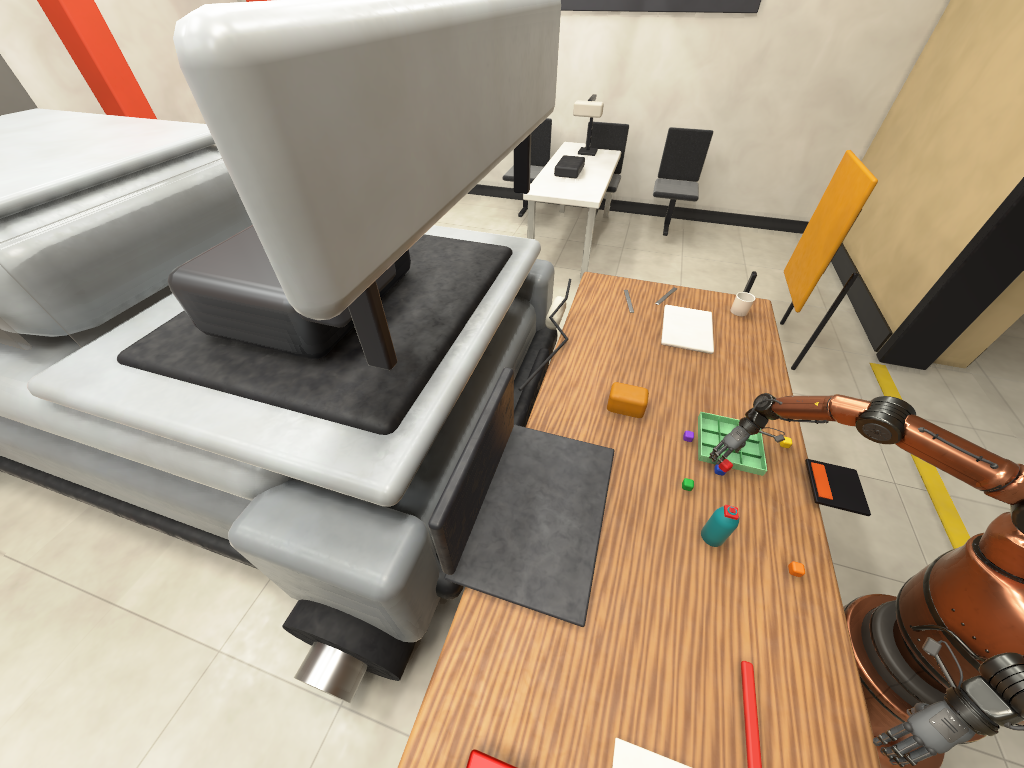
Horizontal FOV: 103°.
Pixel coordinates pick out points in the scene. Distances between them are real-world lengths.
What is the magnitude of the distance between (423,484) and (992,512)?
2.978m

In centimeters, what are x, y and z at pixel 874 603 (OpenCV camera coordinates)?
(124.7, 75.5, 139.4)

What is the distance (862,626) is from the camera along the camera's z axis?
1343 mm

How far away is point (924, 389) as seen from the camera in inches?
110.39

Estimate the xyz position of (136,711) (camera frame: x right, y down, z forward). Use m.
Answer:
(-1.466, 1.278, 1.582)

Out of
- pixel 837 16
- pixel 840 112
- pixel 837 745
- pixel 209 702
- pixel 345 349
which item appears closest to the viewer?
pixel 837 745

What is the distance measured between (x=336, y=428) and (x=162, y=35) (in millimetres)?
5486

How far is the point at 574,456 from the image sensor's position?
149.1cm

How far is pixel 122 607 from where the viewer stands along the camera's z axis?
6.052ft

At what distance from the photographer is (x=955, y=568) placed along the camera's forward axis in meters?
1.023

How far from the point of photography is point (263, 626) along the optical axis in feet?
5.869

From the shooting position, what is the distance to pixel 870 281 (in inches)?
132.80

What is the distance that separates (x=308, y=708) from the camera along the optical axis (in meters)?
1.587

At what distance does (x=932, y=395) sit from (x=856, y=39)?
3.071 metres

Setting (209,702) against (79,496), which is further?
(79,496)

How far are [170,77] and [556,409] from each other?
558.5cm

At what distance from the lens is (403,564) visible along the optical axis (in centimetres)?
116.3

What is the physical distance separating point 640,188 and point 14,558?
573.2cm

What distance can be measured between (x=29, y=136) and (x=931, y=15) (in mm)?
6029

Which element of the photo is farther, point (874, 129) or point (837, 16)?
point (874, 129)

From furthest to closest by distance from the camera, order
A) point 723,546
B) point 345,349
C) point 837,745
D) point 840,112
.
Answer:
1. point 840,112
2. point 345,349
3. point 723,546
4. point 837,745

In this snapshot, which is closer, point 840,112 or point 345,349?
point 345,349

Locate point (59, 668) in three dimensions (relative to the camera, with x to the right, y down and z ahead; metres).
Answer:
(-1.877, 1.180, 1.682)
